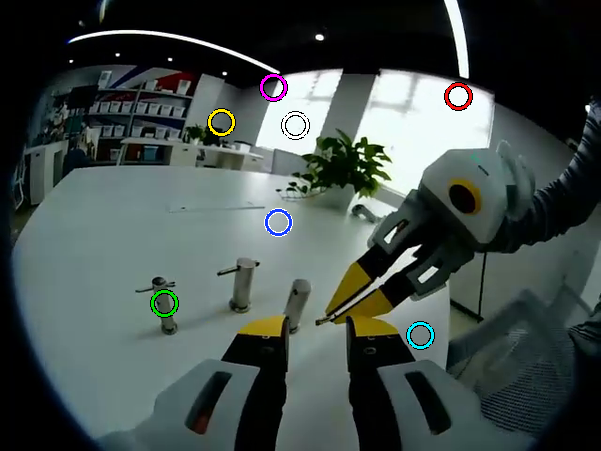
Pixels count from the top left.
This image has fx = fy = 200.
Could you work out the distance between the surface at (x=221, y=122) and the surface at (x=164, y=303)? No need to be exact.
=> 5690 mm
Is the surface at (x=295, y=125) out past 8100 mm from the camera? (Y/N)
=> N
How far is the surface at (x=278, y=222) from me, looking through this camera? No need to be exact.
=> 511 mm
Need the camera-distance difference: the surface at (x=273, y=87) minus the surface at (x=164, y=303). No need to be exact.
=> 3593 mm
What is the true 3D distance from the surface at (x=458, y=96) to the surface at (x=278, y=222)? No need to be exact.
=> 2858 mm
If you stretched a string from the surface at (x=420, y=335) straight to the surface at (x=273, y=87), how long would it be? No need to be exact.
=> 5043 mm
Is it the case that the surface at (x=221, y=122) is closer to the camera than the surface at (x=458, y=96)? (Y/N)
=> N
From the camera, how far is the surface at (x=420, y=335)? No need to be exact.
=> 245 mm
